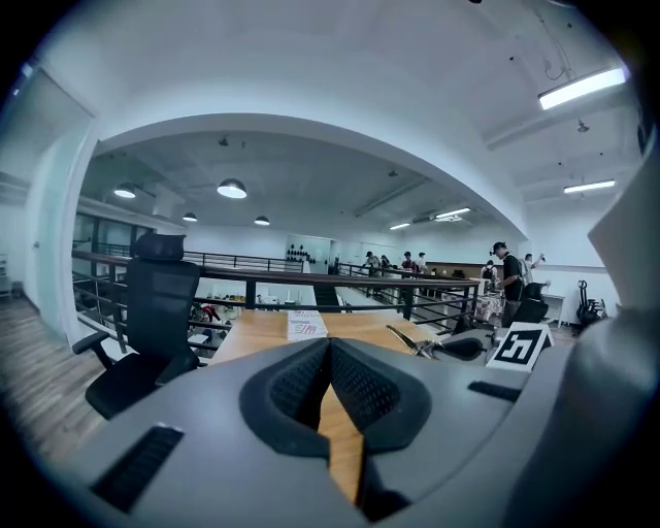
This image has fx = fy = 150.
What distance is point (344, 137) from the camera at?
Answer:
approx. 125.6 cm
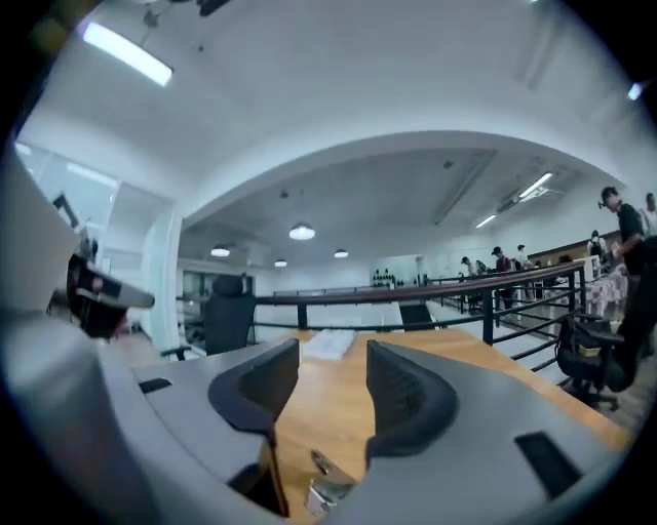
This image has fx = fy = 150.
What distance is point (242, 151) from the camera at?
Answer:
approx. 168.6 cm
